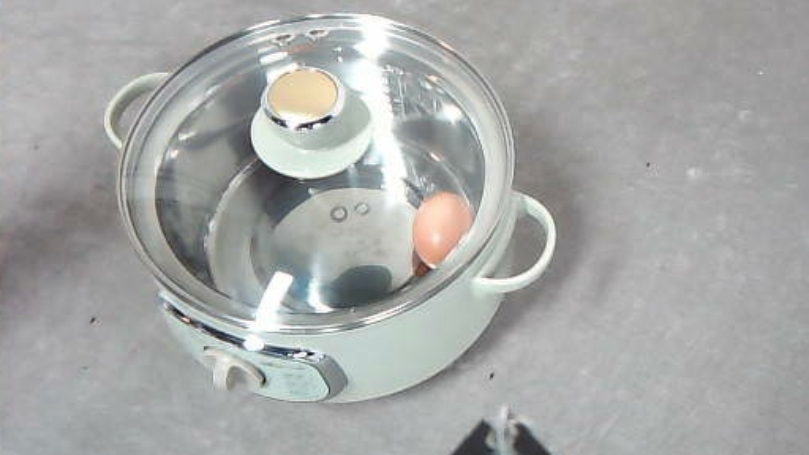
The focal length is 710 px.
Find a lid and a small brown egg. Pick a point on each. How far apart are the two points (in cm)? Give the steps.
Lid: pixel (316, 144), depth ≈ 39.1 cm
Small brown egg: pixel (443, 218), depth ≈ 48.2 cm
Difference in the image plane ≈ 6.8 cm
Depth difference = 48.2 − 39.1 = 9.1 cm
Straight-line distance = √(difference in the image plane² + depth difference²) = √(6.8² + 9.1²) = 11.4 cm
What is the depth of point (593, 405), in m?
0.52
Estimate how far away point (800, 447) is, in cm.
51.0
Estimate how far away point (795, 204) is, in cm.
60.2
